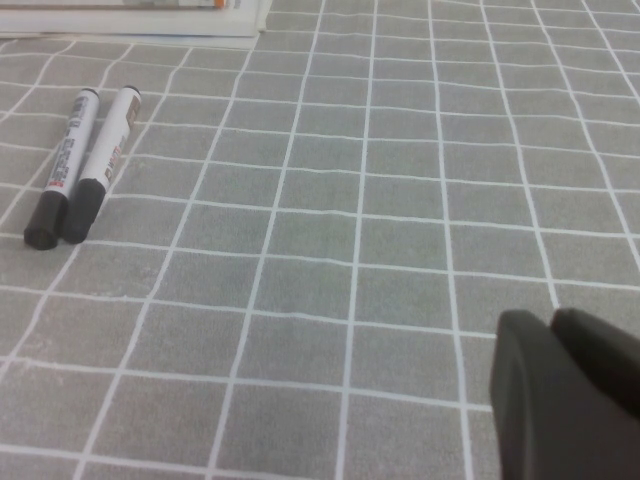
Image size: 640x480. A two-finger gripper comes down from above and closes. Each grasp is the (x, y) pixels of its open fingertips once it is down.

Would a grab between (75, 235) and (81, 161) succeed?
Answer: No

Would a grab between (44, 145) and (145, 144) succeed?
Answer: Yes

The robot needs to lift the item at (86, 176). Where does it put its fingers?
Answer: [[33, 157], [144, 156]]

